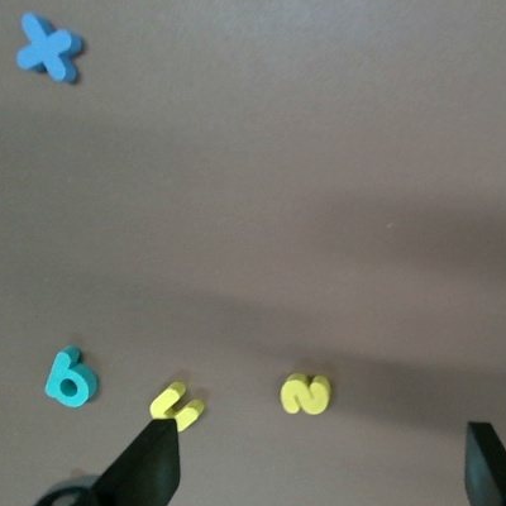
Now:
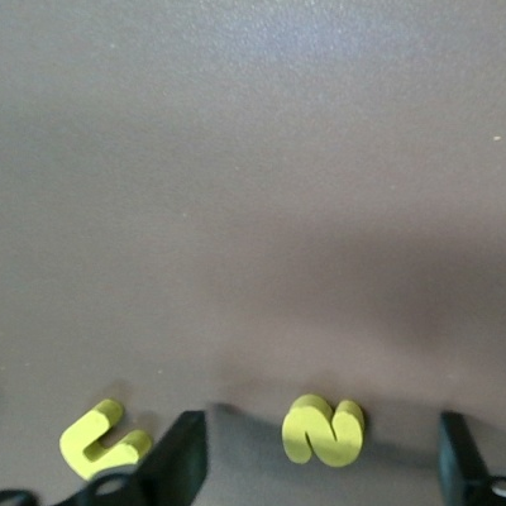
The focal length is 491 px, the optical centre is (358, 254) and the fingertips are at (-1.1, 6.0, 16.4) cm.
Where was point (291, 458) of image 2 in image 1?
[289, 411]
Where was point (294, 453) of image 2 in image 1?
[289, 407]
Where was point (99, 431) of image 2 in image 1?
[173, 401]
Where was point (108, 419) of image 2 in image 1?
[178, 393]
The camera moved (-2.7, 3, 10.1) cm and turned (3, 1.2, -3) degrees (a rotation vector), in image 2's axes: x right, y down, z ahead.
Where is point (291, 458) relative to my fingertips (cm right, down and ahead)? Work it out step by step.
Same point in image 1: (289, 411)
Lens distortion: small, but there's too little parallax to triangulate reliably
Depth: about 15.2 cm
Right of the camera = (x - centre x) * depth / focal length = (291 - 358) * 15.2 / 491 = -2.1 cm
Down from the camera = (y - centre y) * depth / focal length = (458 - 254) * 15.2 / 491 = 6.3 cm
From the fingertips = (right, down, depth) - fingertips = (-2.1, 6.3, 15.2) - (-1.1, 6.0, 16.4) = (-1.0, 0.3, -1.2) cm
Between the fingers? yes
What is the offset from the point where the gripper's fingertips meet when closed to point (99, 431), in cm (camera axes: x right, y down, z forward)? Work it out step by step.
Same point in image 1: (173, 401)
Lens distortion: small
With the camera's turn undone = (173, 401) rotated by (-3, -1.2, 3) degrees = (150, 420)
Parallax in x = 150 - 99 = 51 px
Pixels from centre = 150 - 358 = -208 px
Depth = (focal length * move right - pixels from centre * move ahead) / parallax = (491 * (-2.7) - (-208) * 10.1) / 51 = (-1325.7 - (-2100.8)) / 51 = 775.1 / 51 = 15.2 cm
Right of the camera = (x - centre x) * depth / focal length = (99 - 358) * 15.2 / 491 = -8.0 cm
Down from the camera = (y - centre y) * depth / focal length = (431 - 254) * 15.2 / 491 = 5.5 cm
From the fingertips = (right, down, depth) - fingertips = (-8.0, 5.5, 15.2) - (-1.1, 6.0, 16.4) = (-6.9, -0.5, -1.2) cm
Between the fingers? no
